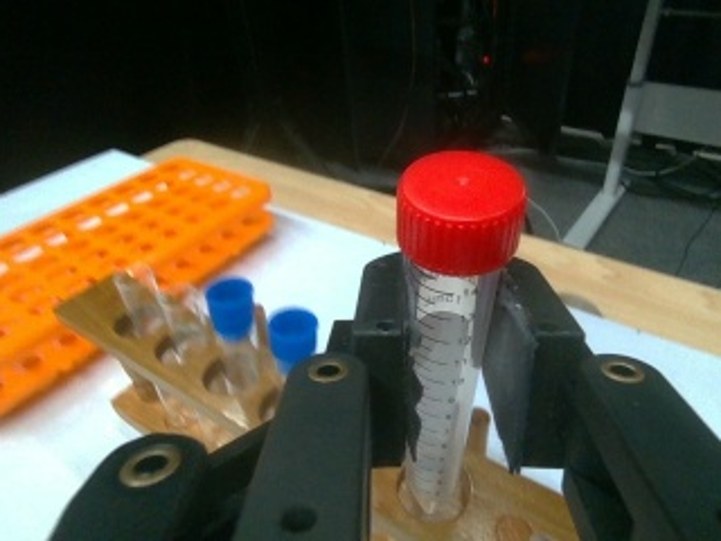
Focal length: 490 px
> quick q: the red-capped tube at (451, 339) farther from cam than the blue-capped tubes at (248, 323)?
no
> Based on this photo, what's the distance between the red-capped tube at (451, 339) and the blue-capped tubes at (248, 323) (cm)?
Somewhere around 11.3 centimetres.
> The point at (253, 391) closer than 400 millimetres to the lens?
yes
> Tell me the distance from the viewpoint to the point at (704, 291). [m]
Looks like 0.352 metres.
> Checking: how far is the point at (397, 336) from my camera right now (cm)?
Roughly 7.2 centimetres.
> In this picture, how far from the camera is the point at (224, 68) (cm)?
That's 156.7 centimetres.
